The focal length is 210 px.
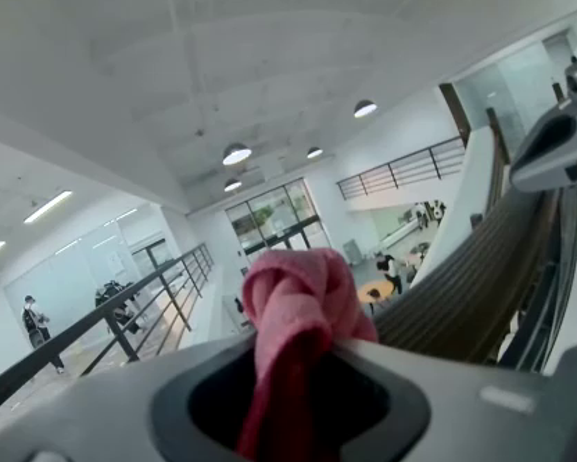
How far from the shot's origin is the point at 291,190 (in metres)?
8.422

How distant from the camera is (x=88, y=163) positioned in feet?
4.162

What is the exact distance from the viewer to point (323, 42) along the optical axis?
3087 millimetres

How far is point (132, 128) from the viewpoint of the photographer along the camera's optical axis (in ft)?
8.776

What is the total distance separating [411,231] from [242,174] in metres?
7.291

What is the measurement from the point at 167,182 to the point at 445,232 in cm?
521.6

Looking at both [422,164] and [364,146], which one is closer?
[422,164]

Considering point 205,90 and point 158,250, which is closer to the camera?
point 205,90

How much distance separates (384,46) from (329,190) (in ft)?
18.632

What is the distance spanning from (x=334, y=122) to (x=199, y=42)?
206.06 inches

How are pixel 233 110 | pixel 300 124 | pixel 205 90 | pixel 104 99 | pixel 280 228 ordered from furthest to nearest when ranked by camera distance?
pixel 280 228, pixel 300 124, pixel 233 110, pixel 205 90, pixel 104 99

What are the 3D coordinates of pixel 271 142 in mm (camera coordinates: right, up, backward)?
(-558, 2947, -6568)

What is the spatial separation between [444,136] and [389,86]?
5.848 ft

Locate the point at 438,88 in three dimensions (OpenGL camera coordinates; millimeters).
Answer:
(3426, 3193, -3584)

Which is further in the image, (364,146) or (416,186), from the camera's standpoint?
(364,146)

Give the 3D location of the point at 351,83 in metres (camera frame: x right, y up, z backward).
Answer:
(1.699, 3.868, -4.734)

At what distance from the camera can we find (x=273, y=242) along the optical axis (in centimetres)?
812.1

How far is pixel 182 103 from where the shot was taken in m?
3.201

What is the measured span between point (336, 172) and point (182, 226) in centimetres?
629.4

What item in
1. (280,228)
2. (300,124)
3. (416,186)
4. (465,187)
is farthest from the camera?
(280,228)

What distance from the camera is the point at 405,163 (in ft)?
17.233

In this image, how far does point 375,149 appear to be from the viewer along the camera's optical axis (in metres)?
6.127

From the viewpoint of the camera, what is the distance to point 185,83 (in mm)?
2789
